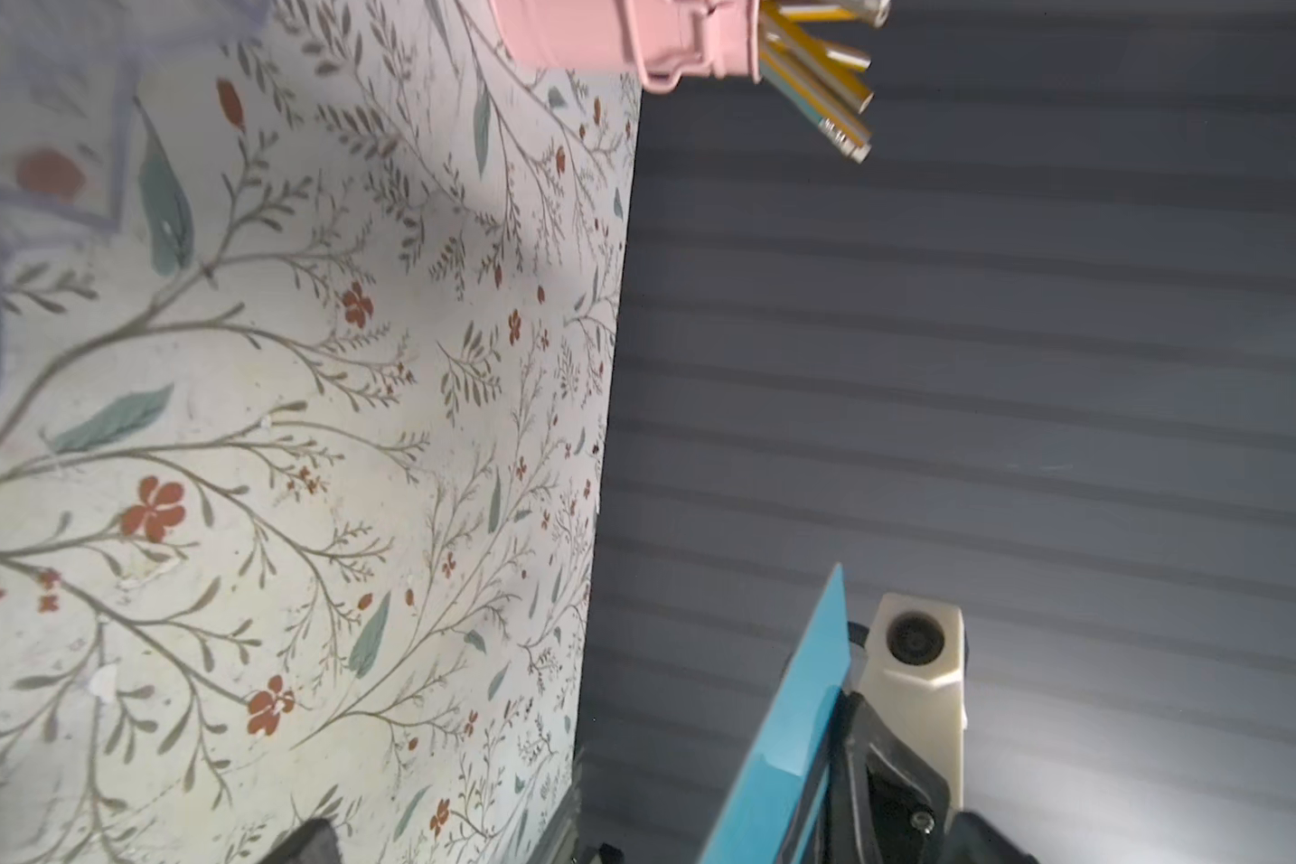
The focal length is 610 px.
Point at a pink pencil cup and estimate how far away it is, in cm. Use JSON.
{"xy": [652, 16], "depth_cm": 24.8}
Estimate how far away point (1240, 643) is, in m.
0.516
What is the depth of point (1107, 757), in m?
0.548
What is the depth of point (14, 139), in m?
0.112
